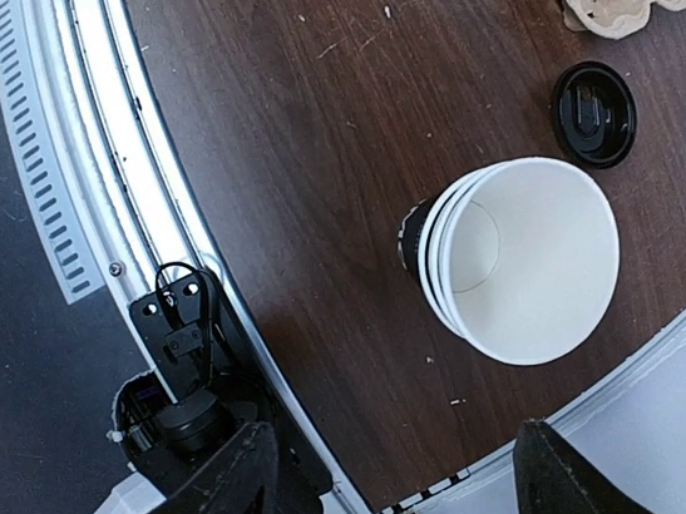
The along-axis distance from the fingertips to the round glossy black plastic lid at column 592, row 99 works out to 10.9 in.
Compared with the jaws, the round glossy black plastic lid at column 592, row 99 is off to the right.
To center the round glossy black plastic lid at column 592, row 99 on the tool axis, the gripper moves 6.7 in to the right and 2.1 in up.
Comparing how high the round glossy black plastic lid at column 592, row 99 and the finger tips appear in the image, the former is higher.
